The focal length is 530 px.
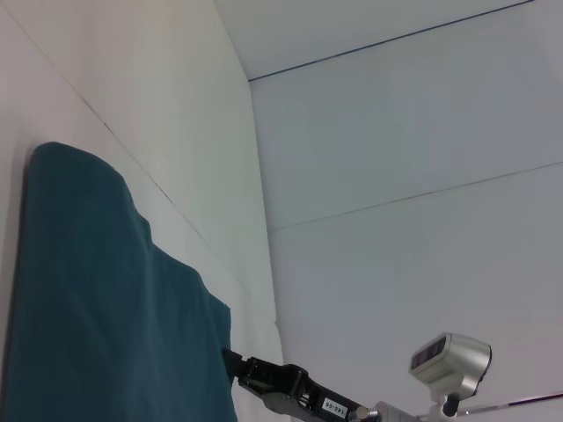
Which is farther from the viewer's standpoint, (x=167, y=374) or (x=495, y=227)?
(x=495, y=227)

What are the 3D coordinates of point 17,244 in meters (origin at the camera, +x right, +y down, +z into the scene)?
(-0.144, 0.017, 0.302)

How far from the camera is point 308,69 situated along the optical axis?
1200 mm

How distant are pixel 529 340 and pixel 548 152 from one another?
1.118 ft

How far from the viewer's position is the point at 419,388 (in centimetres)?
83.5

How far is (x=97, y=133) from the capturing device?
434 millimetres

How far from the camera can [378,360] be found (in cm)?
87.1

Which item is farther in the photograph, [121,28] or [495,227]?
[495,227]

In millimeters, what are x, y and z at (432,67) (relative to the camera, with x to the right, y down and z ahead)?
(321, -302, 1106)

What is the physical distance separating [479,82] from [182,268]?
784mm

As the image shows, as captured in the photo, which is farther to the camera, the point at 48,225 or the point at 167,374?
the point at 167,374

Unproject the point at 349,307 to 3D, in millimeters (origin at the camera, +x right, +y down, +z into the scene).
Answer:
(128, 160, 925)

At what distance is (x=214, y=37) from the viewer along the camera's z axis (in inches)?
37.97

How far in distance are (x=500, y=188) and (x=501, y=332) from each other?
0.839ft

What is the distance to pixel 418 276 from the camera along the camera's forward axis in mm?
912

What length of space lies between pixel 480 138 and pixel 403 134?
0.14m

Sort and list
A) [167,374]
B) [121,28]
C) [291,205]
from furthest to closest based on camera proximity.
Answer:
[291,205], [121,28], [167,374]

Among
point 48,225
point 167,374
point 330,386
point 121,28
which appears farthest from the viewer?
point 330,386

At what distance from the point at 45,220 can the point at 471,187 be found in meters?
0.81

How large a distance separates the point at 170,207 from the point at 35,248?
255mm

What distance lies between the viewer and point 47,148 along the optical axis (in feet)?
1.10

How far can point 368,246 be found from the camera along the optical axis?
3.162ft

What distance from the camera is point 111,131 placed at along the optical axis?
0.46 m
